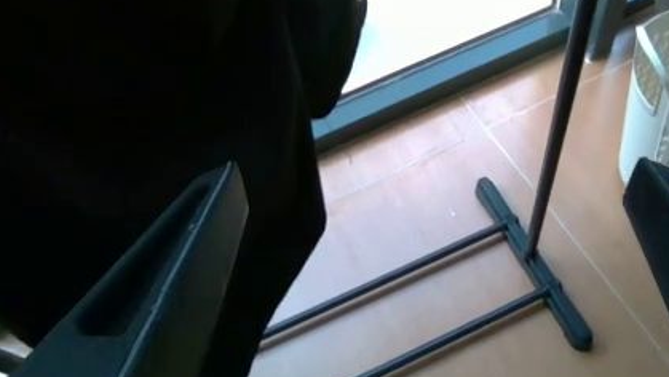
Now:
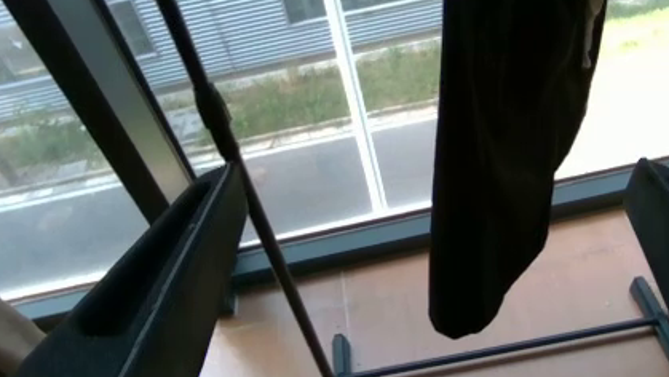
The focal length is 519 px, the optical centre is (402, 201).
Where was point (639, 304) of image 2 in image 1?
[486, 208]
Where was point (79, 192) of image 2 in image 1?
out of view
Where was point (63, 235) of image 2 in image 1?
out of view
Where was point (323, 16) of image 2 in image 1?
out of view
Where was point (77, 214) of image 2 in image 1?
out of view
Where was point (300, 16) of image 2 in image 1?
out of view
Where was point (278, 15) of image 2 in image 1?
out of view
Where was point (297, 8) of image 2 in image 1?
out of view
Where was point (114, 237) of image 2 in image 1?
out of view
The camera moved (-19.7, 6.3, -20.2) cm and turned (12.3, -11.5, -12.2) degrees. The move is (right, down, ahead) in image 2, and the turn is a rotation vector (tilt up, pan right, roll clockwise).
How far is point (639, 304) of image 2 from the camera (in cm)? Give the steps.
Same point in image 1: (486, 208)
Lens distortion: small
Without the rotation = (486, 208) rotated by (-12.3, 11.5, 12.2) degrees = (586, 356)
Disparity in x = 586 - 639 = -53 px
Pixels from centre = 586 - 402 = 184 px
Depth = (focal length · move right - pixels from centre · move ahead) / disparity = (519 · (-19.7) - 184 · (-20.2)) / (-53) = (-10224.3 - (-3716.8)) / (-53) = -6507.5 / (-53) = 122.8 cm
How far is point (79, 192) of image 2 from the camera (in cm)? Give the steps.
Same point in image 1: out of view, so can't triangulate
Depth ≈ 122.6 cm
